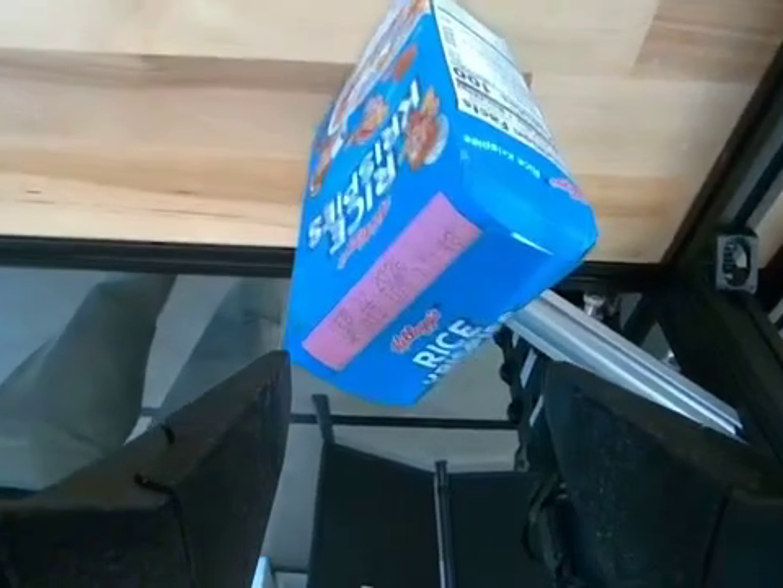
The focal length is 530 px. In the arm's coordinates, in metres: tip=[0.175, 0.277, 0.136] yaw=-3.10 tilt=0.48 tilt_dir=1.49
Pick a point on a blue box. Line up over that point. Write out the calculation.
Blue box: at (434, 204)
Going straight down, the gripper lands at: (422, 314)
Offset right in the image: about 0.000 m
Offset up in the image: about 0.027 m
Image right, in the arm's axes = (cos(yaw), sin(yaw)) = (cos(-3.10), sin(-3.10)) = (-0.999, -0.042)
Image up, in the arm's axes = (-sin(yaw), cos(yaw)) = (0.042, -0.999)
Move = offset right * image right + offset up * image up = 0.000 * (-0.999, -0.042) + 0.027 * (0.042, -0.999) = (0.001, -0.027) m
Target = tip + move = (0.175, 0.277) + (0.001, -0.027) = (0.176, 0.250) m
Length of the move = sqrt(0.001^2 + (-0.027)^2) = 0.027 m
Lined up before the move (within 0.02 m)? 0.027 >= 0.02, so no
